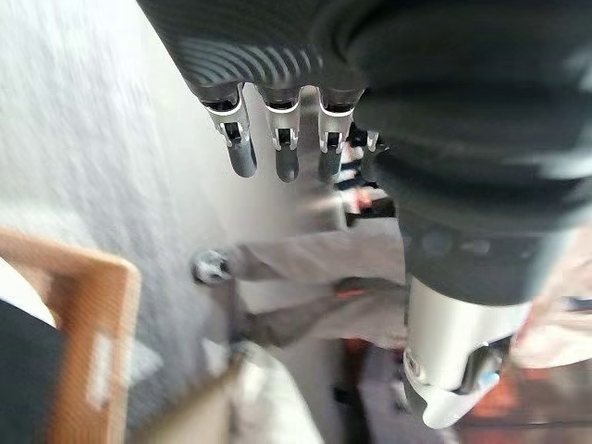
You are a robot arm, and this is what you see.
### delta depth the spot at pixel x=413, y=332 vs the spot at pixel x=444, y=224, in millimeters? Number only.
80

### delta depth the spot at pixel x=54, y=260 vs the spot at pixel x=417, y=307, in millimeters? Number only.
271

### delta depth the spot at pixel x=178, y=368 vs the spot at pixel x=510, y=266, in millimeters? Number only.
715

